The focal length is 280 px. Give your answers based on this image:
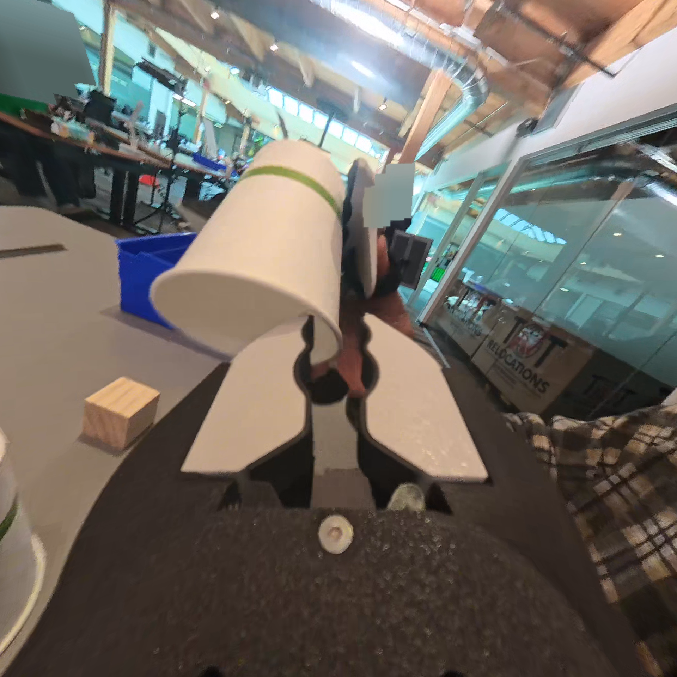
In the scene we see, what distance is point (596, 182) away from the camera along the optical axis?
7.943 feet

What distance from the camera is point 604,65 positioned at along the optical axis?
2604 mm

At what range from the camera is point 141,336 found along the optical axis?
38.6cm

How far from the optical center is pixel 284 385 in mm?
85

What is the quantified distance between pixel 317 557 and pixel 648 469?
365 mm

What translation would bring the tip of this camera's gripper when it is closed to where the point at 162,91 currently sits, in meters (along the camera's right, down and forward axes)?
(-2.529, -3.550, 3.944)

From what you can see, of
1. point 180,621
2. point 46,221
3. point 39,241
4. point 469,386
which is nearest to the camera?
point 180,621

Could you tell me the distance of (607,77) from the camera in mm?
2533

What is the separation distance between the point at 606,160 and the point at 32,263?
3.67 m

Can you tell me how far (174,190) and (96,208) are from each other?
7.501 feet

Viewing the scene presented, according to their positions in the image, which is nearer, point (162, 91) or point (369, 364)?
point (369, 364)

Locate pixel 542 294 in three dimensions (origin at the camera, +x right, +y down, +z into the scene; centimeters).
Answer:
(176.1, -37.5, 244.8)

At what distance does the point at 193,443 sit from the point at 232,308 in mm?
67

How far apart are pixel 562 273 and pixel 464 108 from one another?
249.5cm

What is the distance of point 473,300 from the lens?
3.54 meters

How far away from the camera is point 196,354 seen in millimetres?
401

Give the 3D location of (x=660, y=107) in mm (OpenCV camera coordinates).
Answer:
(2179, -1565, 1923)

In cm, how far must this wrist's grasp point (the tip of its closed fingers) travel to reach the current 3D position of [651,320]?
237.3

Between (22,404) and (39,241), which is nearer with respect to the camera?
(22,404)

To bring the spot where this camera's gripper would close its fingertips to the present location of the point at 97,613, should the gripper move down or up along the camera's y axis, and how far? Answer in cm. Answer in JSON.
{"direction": "down", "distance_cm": 4.9}

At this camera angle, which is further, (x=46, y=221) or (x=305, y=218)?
(x=46, y=221)

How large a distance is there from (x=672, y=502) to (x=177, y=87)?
3.45 m

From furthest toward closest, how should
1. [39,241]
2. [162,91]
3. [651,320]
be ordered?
[162,91] → [651,320] → [39,241]

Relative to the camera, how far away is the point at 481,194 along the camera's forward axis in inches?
181.78

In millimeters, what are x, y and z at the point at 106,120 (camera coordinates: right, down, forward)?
(-3196, -3002, 3916)

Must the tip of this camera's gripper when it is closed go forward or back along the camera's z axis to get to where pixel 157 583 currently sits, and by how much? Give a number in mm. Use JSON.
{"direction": "back", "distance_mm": 100}

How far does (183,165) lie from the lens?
2784 mm
